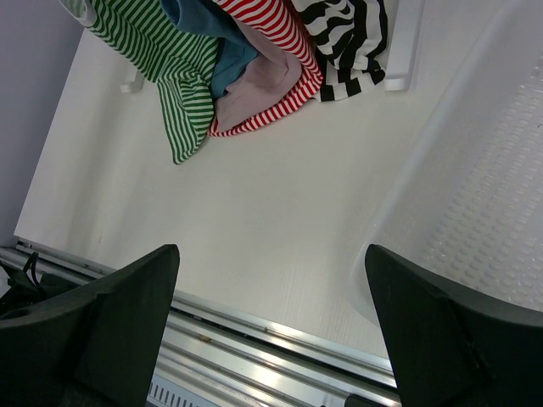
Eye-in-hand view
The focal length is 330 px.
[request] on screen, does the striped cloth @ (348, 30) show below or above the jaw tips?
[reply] above
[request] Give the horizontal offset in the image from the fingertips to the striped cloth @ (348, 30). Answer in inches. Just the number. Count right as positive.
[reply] 4
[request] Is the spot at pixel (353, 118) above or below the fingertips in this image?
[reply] above
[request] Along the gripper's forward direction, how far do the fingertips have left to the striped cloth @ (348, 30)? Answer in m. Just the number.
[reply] 0.35
